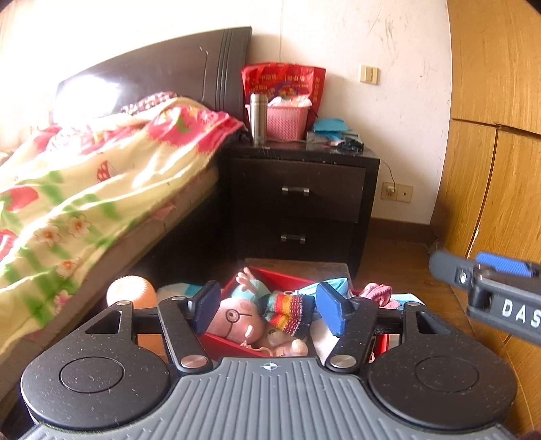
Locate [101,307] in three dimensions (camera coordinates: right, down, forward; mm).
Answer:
(-305, 142, 369)

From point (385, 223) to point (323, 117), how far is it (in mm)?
616

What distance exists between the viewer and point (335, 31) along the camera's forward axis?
0.876 m

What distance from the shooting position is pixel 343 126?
973mm

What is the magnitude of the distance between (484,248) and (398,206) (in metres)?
0.565

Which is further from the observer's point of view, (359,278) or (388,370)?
(359,278)

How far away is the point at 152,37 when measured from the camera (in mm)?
993

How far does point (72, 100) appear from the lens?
113.8 cm

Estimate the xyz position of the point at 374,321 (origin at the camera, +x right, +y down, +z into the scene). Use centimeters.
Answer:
(3.7, 3.3, 8.0)

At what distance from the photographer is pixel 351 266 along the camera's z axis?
933 millimetres

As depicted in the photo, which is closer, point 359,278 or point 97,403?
point 97,403

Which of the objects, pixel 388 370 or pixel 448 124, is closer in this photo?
pixel 388 370

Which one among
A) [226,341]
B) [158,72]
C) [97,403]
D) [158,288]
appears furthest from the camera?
[158,72]

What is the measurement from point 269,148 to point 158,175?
1.233ft

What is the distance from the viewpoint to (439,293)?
0.854 meters

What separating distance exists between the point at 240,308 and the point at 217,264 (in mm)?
596

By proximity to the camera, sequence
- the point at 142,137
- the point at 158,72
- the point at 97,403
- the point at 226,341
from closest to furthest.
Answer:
the point at 97,403 → the point at 226,341 → the point at 142,137 → the point at 158,72

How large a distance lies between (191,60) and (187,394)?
4.199 feet

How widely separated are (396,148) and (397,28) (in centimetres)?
61.9

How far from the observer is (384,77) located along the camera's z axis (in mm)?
926

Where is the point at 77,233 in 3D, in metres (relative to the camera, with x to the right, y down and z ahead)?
(-0.338, 0.008, 0.352)

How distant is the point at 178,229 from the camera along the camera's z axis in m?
0.642

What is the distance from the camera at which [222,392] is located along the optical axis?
0.049 m
